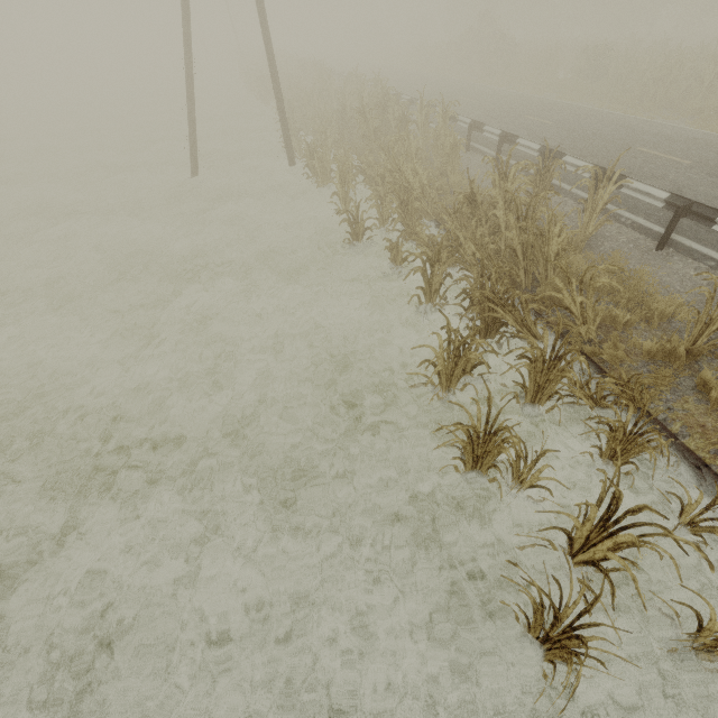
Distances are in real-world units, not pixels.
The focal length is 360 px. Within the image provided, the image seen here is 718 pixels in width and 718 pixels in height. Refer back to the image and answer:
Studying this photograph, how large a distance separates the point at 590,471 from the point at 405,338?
3658mm

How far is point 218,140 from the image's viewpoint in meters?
20.0

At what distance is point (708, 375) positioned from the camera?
4.48 meters

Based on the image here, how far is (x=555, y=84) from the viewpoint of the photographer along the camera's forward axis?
67.6 feet

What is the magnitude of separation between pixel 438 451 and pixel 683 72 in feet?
72.3

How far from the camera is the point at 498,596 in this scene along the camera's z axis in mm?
3857

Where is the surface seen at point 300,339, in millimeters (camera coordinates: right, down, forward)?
(-1184, -395, 7215)

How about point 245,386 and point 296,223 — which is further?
point 296,223

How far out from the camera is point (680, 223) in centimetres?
757

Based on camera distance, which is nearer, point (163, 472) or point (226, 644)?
point (226, 644)

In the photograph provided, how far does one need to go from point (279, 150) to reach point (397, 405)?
53.5 feet

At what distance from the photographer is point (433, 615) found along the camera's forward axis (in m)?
3.78

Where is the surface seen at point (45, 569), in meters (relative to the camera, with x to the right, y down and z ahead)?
(-3.82, 2.56, 4.37)

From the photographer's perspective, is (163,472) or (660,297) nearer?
(163,472)

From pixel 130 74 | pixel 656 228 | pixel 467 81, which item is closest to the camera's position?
pixel 656 228

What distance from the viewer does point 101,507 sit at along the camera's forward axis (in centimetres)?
490

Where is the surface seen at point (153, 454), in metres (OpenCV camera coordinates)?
(-3.13, 1.46, 5.46)

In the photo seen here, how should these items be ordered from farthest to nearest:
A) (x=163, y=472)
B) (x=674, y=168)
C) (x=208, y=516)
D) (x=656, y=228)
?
(x=674, y=168), (x=656, y=228), (x=163, y=472), (x=208, y=516)

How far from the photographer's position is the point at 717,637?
292 centimetres

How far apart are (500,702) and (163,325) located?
820 centimetres

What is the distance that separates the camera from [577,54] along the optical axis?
22.5m

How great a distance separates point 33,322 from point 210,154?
1339 centimetres
